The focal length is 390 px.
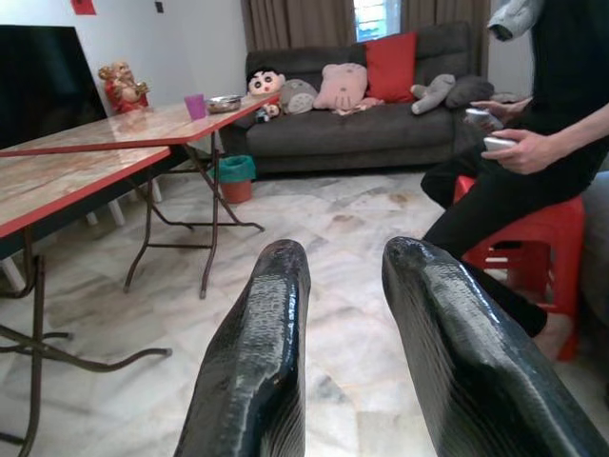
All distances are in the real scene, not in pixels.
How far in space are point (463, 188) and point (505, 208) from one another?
0.675 feet

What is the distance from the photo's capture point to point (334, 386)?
111.6 centimetres

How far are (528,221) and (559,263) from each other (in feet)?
0.485

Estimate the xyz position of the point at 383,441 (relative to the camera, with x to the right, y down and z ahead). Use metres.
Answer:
(0.190, 0.546, 0.945)

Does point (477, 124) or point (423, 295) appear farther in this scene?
point (477, 124)

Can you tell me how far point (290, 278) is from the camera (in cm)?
7.2

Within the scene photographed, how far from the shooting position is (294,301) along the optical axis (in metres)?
0.067

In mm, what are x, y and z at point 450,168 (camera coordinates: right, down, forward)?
(473, -178, 1256)

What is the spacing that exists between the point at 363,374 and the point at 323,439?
23.6cm

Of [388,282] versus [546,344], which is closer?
[388,282]

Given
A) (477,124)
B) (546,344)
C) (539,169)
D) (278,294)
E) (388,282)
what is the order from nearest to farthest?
1. (278,294)
2. (388,282)
3. (539,169)
4. (546,344)
5. (477,124)

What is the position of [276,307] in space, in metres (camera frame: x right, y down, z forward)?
(-0.005, 0.015, 0.065)

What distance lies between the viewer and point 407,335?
0.281 ft

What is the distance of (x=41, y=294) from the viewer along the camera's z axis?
0.953m

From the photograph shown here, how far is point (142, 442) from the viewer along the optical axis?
103.6 centimetres

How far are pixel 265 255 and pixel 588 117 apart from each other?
0.970m

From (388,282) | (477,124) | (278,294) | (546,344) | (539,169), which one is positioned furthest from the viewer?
(477,124)

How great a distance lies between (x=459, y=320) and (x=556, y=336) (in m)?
1.174

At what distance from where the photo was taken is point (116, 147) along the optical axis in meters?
1.191

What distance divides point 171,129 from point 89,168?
1.282ft

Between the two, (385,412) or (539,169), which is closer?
(539,169)

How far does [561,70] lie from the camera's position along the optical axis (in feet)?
2.777

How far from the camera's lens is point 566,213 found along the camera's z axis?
940 mm
